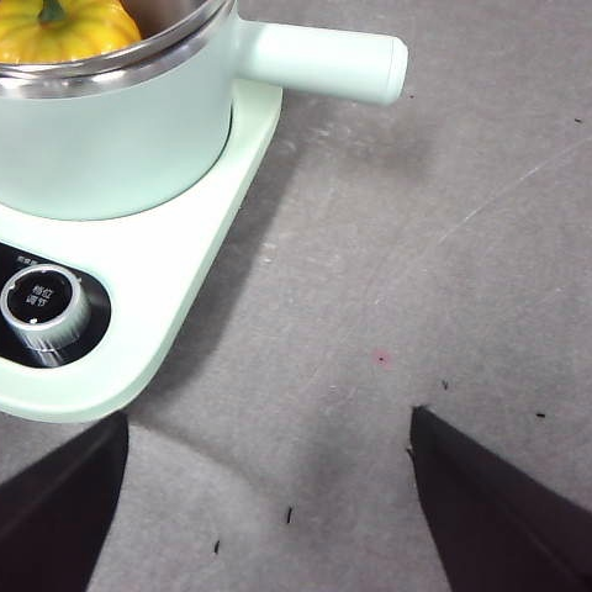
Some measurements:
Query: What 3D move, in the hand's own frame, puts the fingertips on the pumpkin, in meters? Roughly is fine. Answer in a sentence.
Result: Using the gripper's own axes, the move from the fingertips to the pumpkin is 0.10 m left, 0.10 m up and 0.20 m forward.
